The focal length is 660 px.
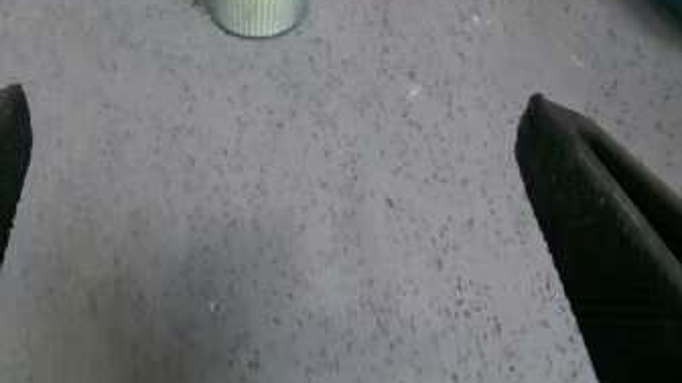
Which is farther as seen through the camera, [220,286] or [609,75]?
[609,75]

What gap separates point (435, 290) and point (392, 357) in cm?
4.4

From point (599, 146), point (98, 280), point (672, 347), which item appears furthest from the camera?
point (98, 280)

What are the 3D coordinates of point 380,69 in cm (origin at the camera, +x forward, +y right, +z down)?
(42.7, 2.4, -7.8)

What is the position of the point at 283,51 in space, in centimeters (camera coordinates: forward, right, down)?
(42.4, -3.8, -9.1)

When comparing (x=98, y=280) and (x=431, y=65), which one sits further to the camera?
(x=431, y=65)

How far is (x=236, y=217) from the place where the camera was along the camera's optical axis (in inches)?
14.54

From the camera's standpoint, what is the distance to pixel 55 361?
12.61 inches

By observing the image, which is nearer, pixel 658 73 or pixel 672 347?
pixel 672 347

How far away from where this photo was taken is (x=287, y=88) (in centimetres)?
41.2

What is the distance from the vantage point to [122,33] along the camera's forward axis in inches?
16.39

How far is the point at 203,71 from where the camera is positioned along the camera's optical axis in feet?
1.35

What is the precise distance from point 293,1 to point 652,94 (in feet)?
0.75

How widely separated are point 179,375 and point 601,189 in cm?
26.8

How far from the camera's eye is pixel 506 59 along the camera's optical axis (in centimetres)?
44.2

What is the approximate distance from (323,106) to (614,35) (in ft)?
0.66

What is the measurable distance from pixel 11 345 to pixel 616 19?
426 mm

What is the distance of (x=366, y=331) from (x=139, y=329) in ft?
0.39

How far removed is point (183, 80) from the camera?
40.5 cm

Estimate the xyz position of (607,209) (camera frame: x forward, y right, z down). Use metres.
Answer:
(0.103, 0.037, 0.002)

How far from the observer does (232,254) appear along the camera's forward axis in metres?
0.36

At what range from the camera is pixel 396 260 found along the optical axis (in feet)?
1.22

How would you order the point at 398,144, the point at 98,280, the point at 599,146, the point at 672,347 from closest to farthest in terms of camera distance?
the point at 672,347
the point at 599,146
the point at 98,280
the point at 398,144
